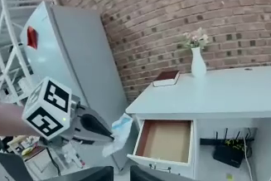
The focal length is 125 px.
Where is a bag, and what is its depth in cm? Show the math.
Location: (121, 132)
Edge pixels: (111, 154), (126, 115)
Apparent size = sqrt((126 - 111)^2 + (154 - 115)^2) = 42 px
Real size ≈ 10.5 cm
Distance from the camera = focal length * real size / apparent size = 125 * 10.5 / 42 = 31.2 cm
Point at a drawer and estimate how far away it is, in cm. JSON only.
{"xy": [167, 139], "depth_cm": 75.6}
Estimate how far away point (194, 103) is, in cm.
55.8
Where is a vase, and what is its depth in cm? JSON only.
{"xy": [196, 60], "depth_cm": 79.9}
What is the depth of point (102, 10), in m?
1.105
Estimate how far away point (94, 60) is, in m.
1.022
